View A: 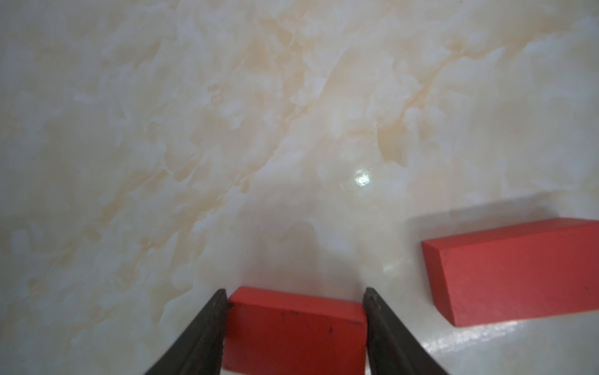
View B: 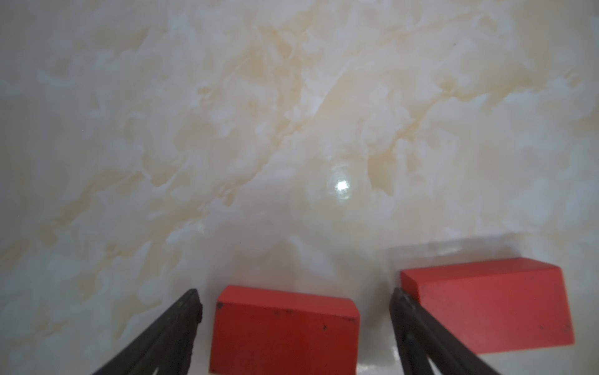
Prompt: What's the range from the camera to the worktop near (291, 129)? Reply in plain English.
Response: The depth is 4.2 inches.

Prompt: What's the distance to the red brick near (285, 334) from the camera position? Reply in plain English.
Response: It's about 3.4 inches away.

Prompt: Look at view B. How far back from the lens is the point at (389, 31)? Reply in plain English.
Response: That's 4.3 inches.

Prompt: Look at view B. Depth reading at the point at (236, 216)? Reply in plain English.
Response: 4.1 inches from the camera.

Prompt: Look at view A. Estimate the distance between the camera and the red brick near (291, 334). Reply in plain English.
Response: 3.4 inches from the camera.

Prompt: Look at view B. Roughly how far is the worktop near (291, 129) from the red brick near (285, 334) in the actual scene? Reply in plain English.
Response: 3.4 inches or so.

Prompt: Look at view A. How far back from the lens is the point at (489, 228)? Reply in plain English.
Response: Roughly 3.7 inches from the viewpoint.

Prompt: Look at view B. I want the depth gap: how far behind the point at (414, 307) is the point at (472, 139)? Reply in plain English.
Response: That's about 0.9 inches.

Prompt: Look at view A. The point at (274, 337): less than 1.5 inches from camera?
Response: No

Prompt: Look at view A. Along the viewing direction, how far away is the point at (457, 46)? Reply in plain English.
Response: Roughly 4.0 inches from the viewpoint.

